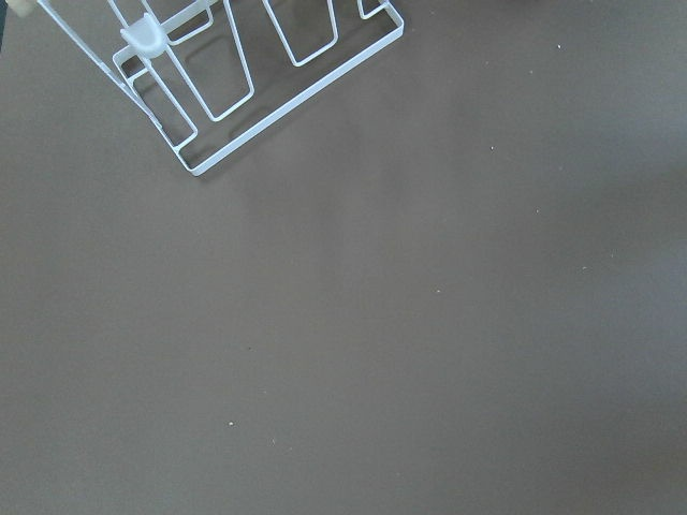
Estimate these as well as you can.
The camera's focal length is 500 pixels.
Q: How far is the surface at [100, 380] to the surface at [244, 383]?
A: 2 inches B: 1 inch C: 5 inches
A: C: 5 inches
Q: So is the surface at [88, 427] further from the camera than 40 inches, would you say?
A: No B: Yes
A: A: No
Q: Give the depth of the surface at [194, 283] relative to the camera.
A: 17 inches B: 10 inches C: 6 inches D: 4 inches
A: A: 17 inches
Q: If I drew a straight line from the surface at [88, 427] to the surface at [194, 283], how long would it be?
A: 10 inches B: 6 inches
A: B: 6 inches
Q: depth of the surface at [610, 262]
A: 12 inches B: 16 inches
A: B: 16 inches
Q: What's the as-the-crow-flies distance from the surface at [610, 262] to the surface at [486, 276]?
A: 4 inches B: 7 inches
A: A: 4 inches
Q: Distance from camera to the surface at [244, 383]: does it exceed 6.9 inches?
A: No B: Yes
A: B: Yes
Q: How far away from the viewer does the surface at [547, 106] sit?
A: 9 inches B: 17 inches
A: B: 17 inches
